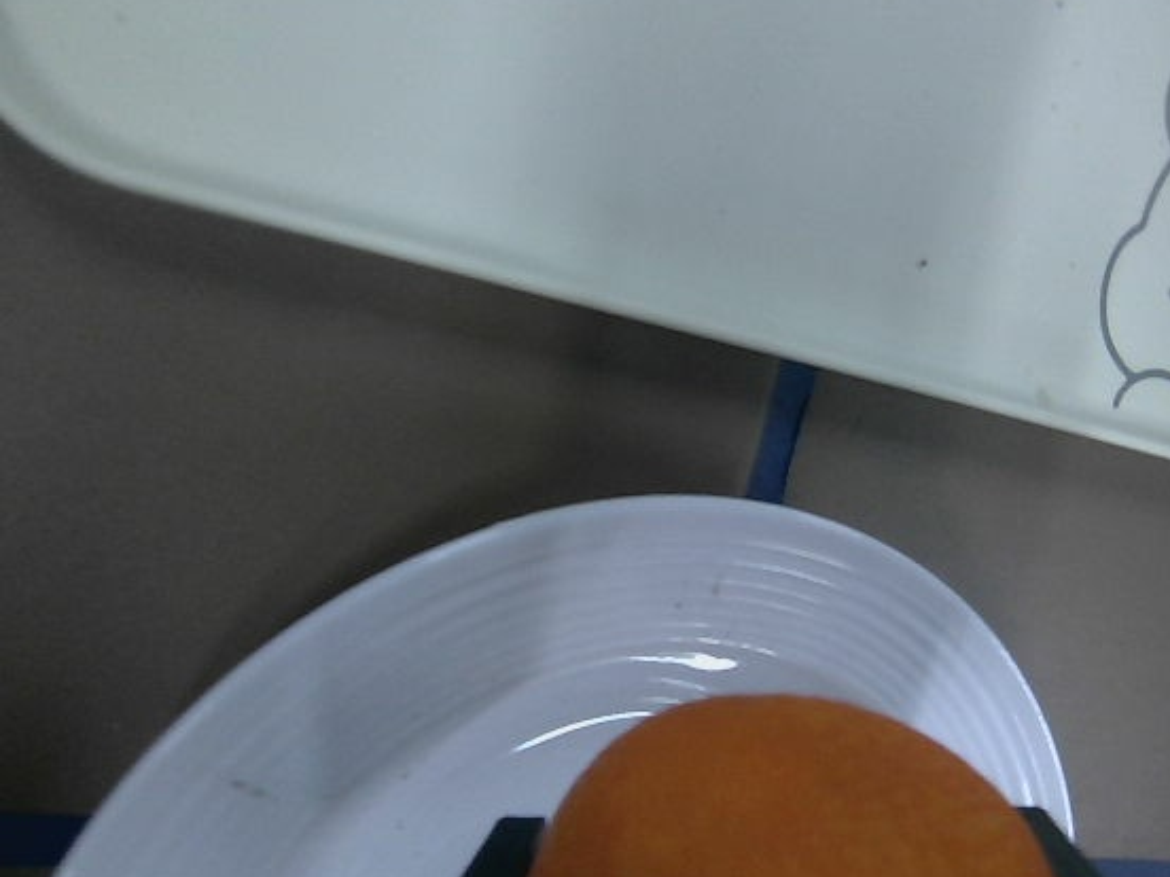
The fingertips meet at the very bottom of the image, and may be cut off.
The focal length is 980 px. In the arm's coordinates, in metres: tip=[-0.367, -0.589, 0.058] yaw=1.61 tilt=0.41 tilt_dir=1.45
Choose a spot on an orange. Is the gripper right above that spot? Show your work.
Orange: pixel (793, 856)
Spot straight below the gripper: (645, 733)
Gap right in the image ≈ -0.008 m (as if seen from straight overhead; perspective puts the point's pixel right of the landing spot)
Gap up in the image ≈ 0.014 m (as if seen from straight overhead; perspective puts the point's pixel below the landing spot)
Image right, in the arm's axes = (cos(yaw), sin(yaw)) = (cos(1.61), sin(1.61)) = (-0.039, 0.999)
Image up, in the arm's axes = (-sin(yaw), cos(yaw)) = (-0.999, -0.039)
Move = gap right * image right + gap up * image up = -0.008 * (-0.039, 0.999) + 0.014 * (-0.999, -0.039) = (-0.014, -0.009) m
New position = tip + move = (-0.367, -0.589) + (-0.014, -0.009) = (-0.381, -0.598) m
Distance to move = sqrt((-0.014)^2 + (-0.009)^2) = 0.017 m
Lined up (within 0.02 m)? 0.017 < 0.02, so yes
